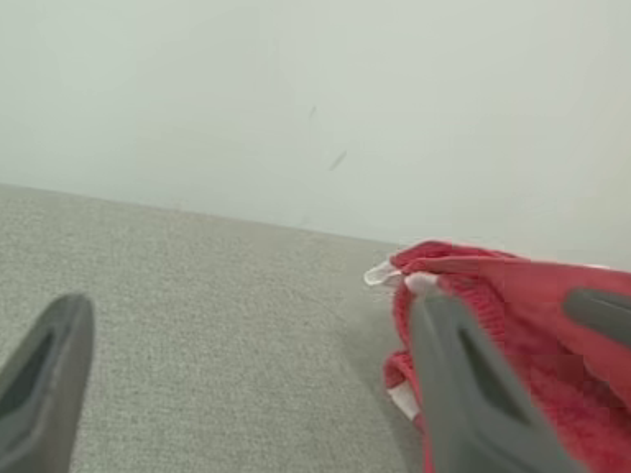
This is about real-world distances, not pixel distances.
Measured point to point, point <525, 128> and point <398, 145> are 0.111 m apart.
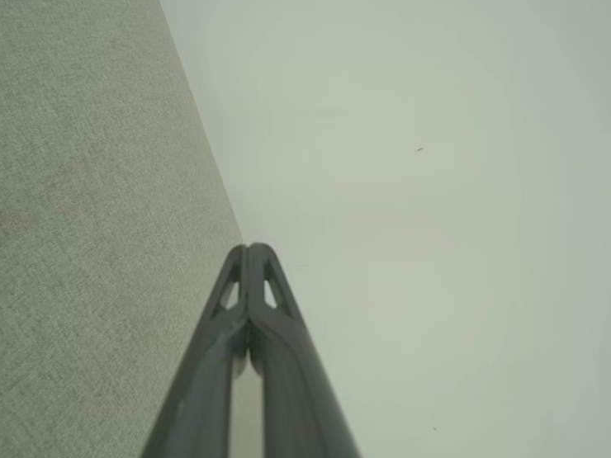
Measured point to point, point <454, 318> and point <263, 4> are 0.584 m apart.
